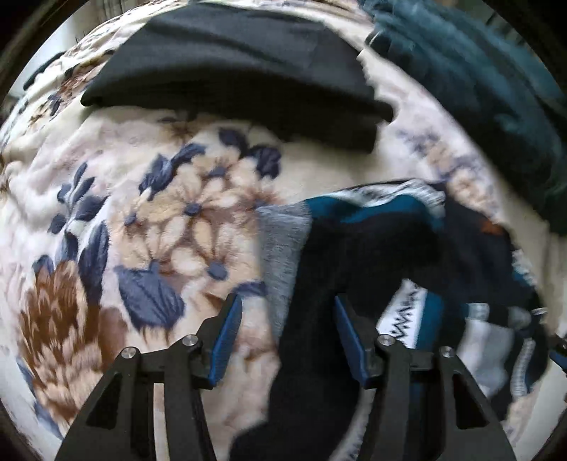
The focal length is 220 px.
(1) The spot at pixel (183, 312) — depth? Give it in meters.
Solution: About 0.121 meters from the camera.
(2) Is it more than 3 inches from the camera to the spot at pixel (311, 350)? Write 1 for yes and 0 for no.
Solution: 1
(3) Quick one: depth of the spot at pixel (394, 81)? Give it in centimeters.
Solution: Looks like 25.0 centimeters.
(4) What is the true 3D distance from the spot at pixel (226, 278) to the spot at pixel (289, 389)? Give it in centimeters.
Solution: It comes to 8.1 centimeters.
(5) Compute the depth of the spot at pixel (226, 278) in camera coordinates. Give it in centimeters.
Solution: 13.7 centimeters or so.
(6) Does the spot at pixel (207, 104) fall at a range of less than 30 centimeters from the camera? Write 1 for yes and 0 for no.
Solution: 1
